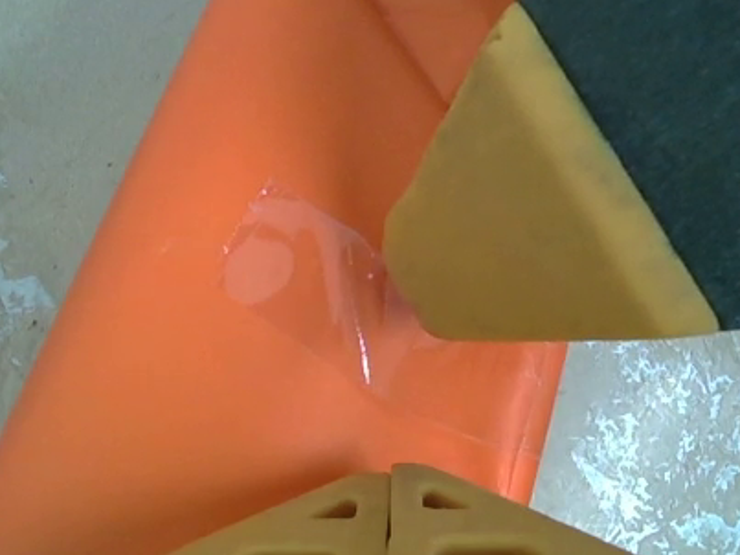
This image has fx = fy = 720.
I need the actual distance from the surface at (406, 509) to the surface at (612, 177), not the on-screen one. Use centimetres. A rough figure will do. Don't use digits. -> Four centimetres
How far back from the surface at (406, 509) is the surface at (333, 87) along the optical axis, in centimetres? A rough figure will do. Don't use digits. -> Three centimetres
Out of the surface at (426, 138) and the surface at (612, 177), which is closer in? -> The surface at (612, 177)
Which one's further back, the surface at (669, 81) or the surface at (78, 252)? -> The surface at (78, 252)
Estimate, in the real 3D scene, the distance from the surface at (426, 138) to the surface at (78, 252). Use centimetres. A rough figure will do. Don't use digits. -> Seventeen centimetres
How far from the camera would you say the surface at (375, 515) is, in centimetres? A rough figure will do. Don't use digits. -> Eight centimetres
